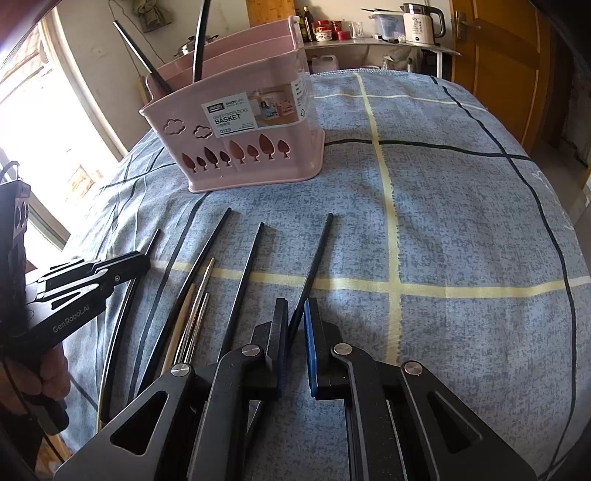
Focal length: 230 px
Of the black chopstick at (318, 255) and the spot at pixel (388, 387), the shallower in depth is the spot at pixel (388, 387).
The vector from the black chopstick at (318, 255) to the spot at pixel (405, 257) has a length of 5.6cm.
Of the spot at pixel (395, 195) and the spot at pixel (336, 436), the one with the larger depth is the spot at pixel (395, 195).
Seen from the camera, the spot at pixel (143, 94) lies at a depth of 98.0cm.
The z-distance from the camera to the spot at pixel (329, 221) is 15.9cm.
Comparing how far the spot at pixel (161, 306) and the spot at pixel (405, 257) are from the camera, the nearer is the spot at pixel (405, 257).
